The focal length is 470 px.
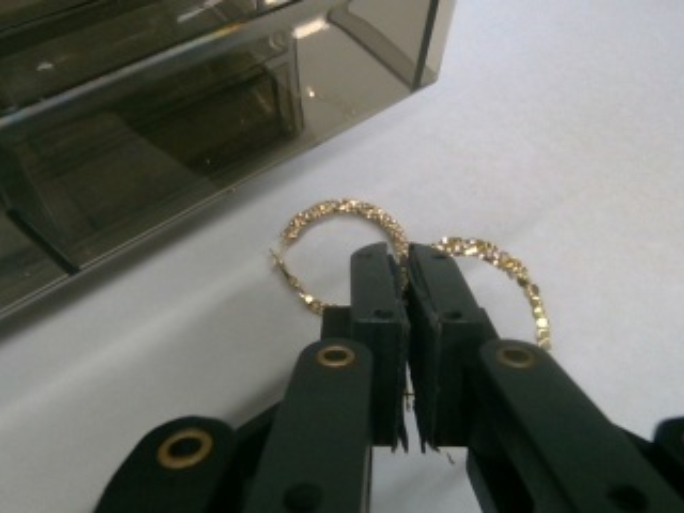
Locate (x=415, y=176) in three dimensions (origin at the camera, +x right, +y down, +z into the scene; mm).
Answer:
(28, -30, 175)

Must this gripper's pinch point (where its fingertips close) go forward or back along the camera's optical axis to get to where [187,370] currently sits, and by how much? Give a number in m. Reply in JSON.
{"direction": "forward", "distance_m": 0.023}

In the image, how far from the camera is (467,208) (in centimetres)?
16.8

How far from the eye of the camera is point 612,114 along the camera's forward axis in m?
0.194

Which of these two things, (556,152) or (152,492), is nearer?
(152,492)

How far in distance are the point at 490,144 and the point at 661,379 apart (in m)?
0.102

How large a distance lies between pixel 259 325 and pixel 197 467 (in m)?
0.090

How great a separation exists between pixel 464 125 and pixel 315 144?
0.205 feet

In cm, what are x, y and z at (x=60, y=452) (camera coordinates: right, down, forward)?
(-7.5, 5.2, 12.5)

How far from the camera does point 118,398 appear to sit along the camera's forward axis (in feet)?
0.434

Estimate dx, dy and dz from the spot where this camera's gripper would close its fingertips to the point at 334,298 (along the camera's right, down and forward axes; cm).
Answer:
(-1.4, 0.6, 3.5)

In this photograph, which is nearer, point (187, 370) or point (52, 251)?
point (52, 251)

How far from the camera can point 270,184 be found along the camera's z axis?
17.2 cm

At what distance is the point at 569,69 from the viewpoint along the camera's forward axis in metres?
0.209

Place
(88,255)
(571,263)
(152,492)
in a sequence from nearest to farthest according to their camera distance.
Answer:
1. (152,492)
2. (88,255)
3. (571,263)

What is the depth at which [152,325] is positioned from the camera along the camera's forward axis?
0.143 metres

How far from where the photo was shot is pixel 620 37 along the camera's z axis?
222 millimetres

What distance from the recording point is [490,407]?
0.067m

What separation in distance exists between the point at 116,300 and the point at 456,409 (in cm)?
11.4

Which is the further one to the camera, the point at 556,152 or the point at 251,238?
the point at 556,152

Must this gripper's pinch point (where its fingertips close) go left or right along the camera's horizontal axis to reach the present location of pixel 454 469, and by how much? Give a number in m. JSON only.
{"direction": "right", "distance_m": 0.018}

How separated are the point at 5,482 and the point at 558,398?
0.448ft

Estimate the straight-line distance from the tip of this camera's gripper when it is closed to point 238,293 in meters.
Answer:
0.058

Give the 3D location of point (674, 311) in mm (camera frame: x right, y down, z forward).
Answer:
(108, 18, 148)

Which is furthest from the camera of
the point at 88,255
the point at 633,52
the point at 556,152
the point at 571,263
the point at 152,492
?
the point at 633,52

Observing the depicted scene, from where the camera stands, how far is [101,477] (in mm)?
122

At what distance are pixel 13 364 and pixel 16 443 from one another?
0.023 metres
